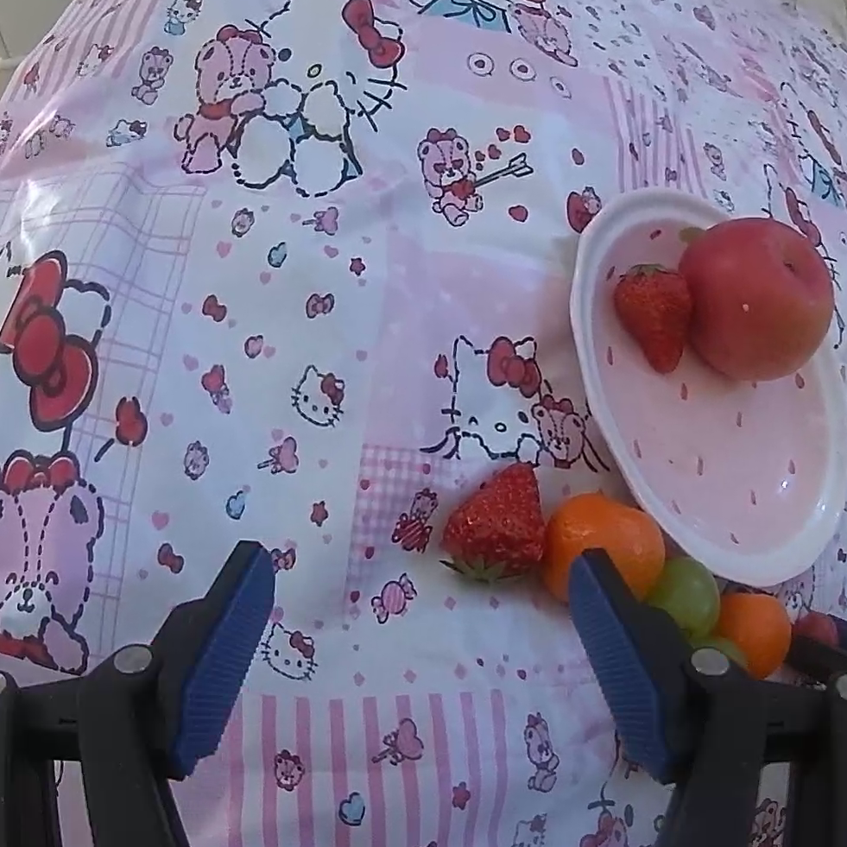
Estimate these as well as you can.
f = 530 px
If you stood in front of the camera, facing it, which way, left or right, would you turn your head to look straight at the plate at (740, 470)? Format: JSON
=> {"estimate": "left"}
Would moving the strawberry at (495, 533) a bit to the left, as the camera sees it, bring it sideways closer to the red apple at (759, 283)? Format: JSON
=> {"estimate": "no"}
Does the red apple lie within pixel columns width / 2 to width? Format: JSON
=> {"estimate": "yes"}
In a left-to-right scan of the image, is the plate at (740, 470) met before or after the midpoint? Format: JSON
=> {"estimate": "after"}
If each were laid down on its own shelf, which would need the shorter shelf, the strawberry at (495, 533) or the red apple? Format: JSON
=> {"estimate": "the strawberry"}
A horizontal line sweeps down the photo from the top edge. Which of the strawberry at (495, 533) or the red apple does it touch first? Format: JSON
=> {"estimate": "the red apple"}
